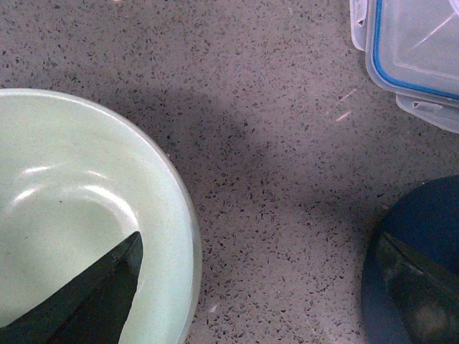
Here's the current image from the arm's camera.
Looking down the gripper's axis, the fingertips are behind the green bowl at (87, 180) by 5.5 centimetres.
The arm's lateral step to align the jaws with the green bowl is 8.5 centimetres to the left.
